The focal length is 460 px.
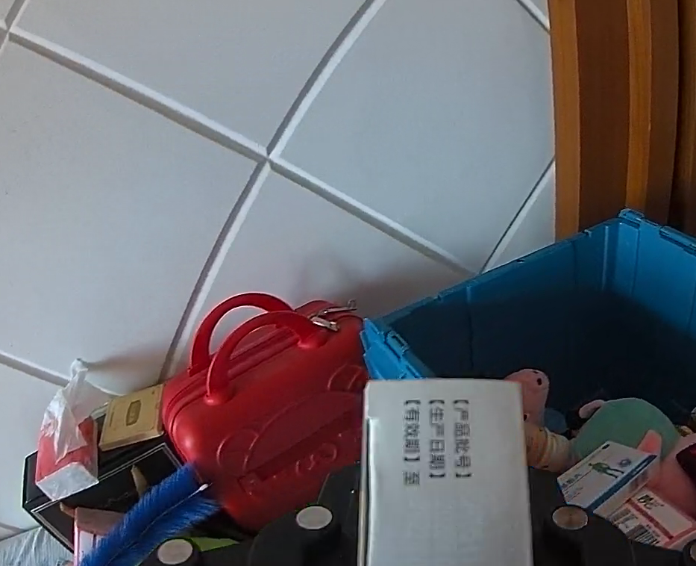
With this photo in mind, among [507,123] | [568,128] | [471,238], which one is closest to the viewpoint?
[568,128]

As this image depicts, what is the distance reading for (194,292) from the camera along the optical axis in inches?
24.68

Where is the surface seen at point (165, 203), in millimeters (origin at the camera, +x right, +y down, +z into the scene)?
(-242, -105, 564)

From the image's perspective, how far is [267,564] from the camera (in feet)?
0.219

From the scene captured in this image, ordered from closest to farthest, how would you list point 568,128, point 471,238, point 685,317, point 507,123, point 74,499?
1. point 685,317
2. point 74,499
3. point 568,128
4. point 507,123
5. point 471,238

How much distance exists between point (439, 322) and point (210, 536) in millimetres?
420

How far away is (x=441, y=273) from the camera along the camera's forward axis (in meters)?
0.755

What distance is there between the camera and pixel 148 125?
516mm

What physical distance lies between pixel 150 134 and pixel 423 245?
442 millimetres

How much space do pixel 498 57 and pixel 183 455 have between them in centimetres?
70.2

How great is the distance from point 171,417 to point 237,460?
94mm

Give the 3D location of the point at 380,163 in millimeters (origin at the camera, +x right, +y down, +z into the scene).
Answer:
(43, -169, 640)

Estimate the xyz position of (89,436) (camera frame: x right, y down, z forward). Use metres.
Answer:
(-0.365, 0.196, 0.533)

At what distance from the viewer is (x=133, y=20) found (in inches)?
17.77

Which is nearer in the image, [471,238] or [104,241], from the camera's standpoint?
[104,241]

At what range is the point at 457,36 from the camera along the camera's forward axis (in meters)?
0.586

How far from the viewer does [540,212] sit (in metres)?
0.769

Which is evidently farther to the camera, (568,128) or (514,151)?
(514,151)

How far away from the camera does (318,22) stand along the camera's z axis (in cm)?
52.6

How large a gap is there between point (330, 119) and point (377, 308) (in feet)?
1.009

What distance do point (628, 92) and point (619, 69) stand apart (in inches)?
1.71

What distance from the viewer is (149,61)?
18.98 inches
